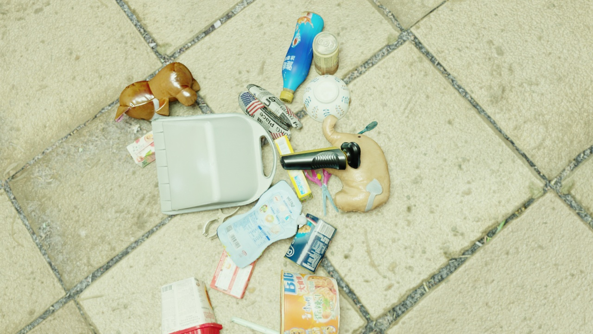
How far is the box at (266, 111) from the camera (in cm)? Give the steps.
Endpoints: (240, 92), (291, 136)
True size ~ 15.5 cm
Apparent size = sqrt((291 - 240)**2 + (136 - 92)**2) = 67 px
Focal length ~ 430 px
Depth = focal length * true size / apparent size = 430 * 15.5 / 67 = 99.5 cm
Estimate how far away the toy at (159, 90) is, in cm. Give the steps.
Endpoints: (114, 119), (193, 77)
True size ~ 21.0 cm
Apparent size = sqrt((193 - 114)**2 + (119 - 77)**2) = 89 px
Depth = focal length * true size / apparent size = 430 * 21.0 / 89 = 101.5 cm
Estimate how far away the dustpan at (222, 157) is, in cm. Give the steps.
Endpoints: (155, 163), (277, 163)
True size ~ 27.1 cm
Apparent size = 277 - 155 = 122 px
Depth = focal length * true size / apparent size = 430 * 27.1 / 122 = 95.5 cm
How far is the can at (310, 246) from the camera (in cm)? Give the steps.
Endpoints: (322, 219), (299, 265)
True size ~ 11.0 cm
Apparent size = sqrt((322 - 299)**2 + (265 - 219)**2) = 51 px
Depth = focal length * true size / apparent size = 430 * 11.0 / 51 = 92.7 cm
